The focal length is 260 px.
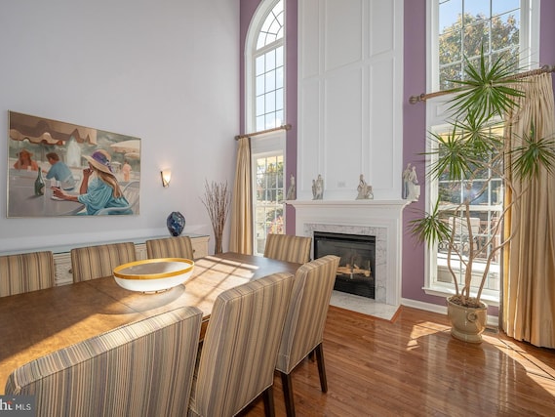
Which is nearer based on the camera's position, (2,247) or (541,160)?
(541,160)

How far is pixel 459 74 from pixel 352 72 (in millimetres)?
1260

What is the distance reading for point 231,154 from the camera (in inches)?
191

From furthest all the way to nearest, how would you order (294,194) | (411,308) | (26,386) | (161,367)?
(294,194) > (411,308) > (161,367) > (26,386)

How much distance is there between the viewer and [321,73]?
386cm

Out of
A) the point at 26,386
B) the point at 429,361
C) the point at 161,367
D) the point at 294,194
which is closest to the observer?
the point at 26,386

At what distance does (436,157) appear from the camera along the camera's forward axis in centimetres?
300

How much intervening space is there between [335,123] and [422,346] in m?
2.87

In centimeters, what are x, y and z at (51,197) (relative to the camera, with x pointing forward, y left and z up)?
(289, 248, 12)

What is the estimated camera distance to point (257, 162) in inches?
191

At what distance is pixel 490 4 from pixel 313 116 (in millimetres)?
2272

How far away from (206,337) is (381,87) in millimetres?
3489

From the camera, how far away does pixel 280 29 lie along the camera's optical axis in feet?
15.1

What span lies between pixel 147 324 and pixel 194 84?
432cm

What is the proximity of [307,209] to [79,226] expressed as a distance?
2.91m

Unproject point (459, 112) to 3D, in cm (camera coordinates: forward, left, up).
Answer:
(280, -197, 103)

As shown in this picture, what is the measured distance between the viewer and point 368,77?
3435 millimetres

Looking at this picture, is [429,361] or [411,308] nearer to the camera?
[429,361]

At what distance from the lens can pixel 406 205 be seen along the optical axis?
3216 mm

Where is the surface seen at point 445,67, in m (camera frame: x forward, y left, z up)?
(3.08, -2.00, 1.67)

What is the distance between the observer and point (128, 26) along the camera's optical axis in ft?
11.5

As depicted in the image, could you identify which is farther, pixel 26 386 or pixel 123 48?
pixel 123 48

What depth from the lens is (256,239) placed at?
482 centimetres
